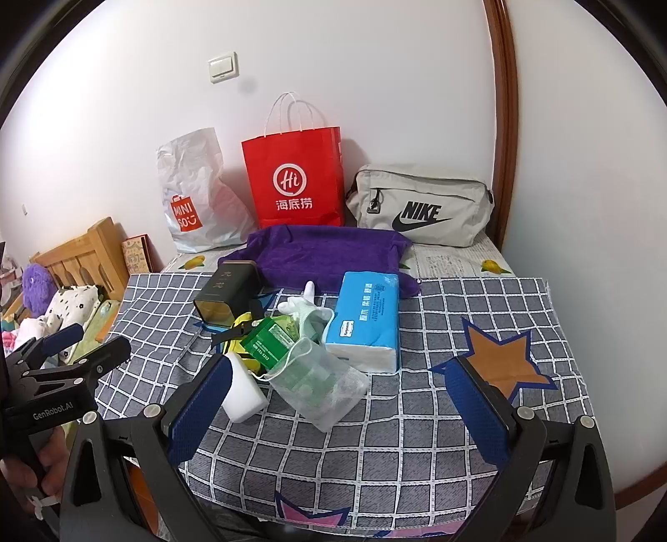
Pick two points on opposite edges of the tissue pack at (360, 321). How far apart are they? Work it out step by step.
Real size: about 8.7 cm
Opposite edges: (331, 320), (397, 323)
Size in pixels = sqrt((397 - 331)^2 + (323 - 320)^2) = 66 px
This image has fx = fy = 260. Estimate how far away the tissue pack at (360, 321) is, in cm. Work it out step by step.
Distance from the camera = focal length * real size / size in pixels = 260 * 8.7 / 66 = 34.3 cm
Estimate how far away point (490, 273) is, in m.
0.48
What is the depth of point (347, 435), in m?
0.25
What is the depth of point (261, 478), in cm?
21.3
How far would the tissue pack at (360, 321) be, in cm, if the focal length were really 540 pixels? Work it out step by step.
Distance from the camera = focal length * real size / size in pixels = 540 * 8.7 / 66 = 71.2 cm
